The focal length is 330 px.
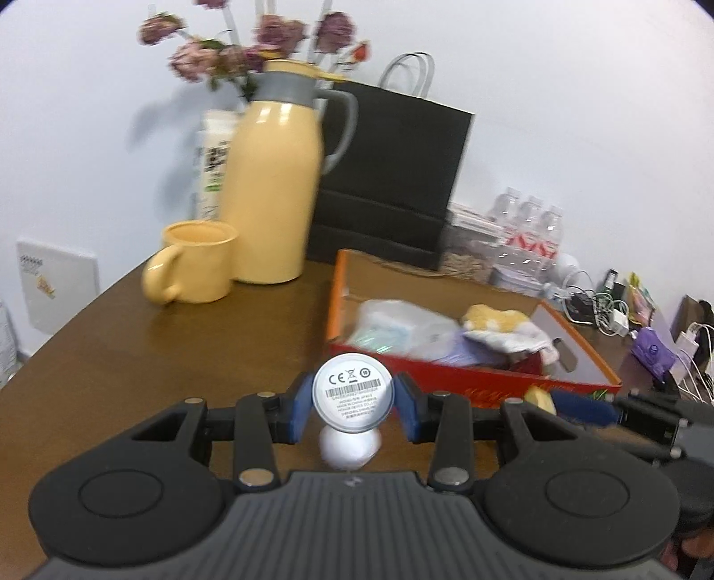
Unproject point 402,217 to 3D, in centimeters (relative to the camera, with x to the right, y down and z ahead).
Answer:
(8.3, -14.1, 57.2)

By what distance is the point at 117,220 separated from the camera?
0.67 metres

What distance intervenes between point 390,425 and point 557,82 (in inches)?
31.11

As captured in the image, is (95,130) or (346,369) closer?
(346,369)

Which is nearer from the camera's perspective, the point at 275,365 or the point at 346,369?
the point at 346,369

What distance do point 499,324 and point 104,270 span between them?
0.93 metres

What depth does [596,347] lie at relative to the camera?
0.56 metres

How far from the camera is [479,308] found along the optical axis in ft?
1.40

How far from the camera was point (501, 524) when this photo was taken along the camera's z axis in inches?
1.71

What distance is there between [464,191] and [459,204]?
0.03 meters

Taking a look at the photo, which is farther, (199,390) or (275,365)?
(275,365)

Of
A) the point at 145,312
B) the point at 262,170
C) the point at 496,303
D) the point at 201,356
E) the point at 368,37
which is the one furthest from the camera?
the point at 368,37

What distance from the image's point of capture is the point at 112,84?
1.696 feet

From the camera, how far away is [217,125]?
44.3 cm

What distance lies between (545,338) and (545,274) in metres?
0.43

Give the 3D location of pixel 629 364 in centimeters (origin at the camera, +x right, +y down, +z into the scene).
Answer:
(57.7, 14.1, 51.5)

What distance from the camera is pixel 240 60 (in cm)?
41.7

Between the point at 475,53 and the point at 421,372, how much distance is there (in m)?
0.67

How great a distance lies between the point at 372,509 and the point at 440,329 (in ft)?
0.92

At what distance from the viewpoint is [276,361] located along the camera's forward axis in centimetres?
32.0

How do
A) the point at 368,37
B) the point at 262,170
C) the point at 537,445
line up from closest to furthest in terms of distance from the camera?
the point at 537,445
the point at 262,170
the point at 368,37

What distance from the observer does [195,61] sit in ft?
1.13

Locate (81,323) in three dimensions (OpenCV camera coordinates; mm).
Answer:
(-302, 28, 276)
